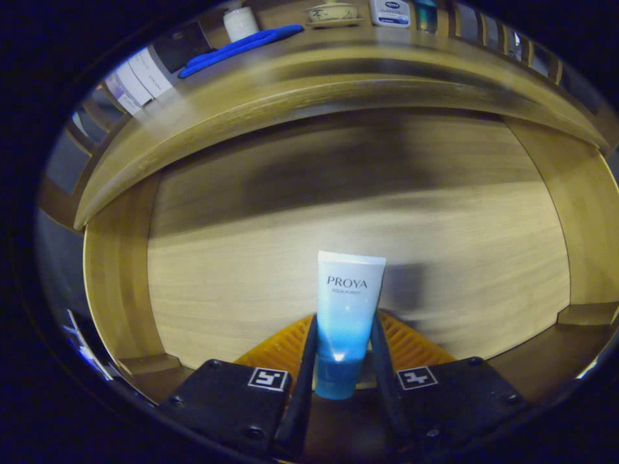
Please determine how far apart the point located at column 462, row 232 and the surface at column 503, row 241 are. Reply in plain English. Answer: The 3D distance between the point located at column 462, row 232 and the surface at column 503, row 241 comes to 48 millimeters.
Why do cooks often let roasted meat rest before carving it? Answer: Resting helps the meat hold on to its juices when it is cut.
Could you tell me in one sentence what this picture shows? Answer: A black and orange gripper holds a white and blue tube in front of a light wooden compartment, with various items along the surface above it.
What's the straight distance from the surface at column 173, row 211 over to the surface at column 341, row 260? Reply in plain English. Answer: The distance from the surface at column 173, row 211 to the surface at column 341, row 260 is 212 millimeters.
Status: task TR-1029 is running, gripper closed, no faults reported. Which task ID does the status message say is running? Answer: Task TR-1029
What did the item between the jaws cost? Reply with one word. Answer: Unknown
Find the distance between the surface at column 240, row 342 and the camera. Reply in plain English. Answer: The camera sees the surface at column 240, row 342 at a depth of 151 millimeters.
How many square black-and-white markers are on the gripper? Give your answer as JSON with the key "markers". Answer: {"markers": 2}
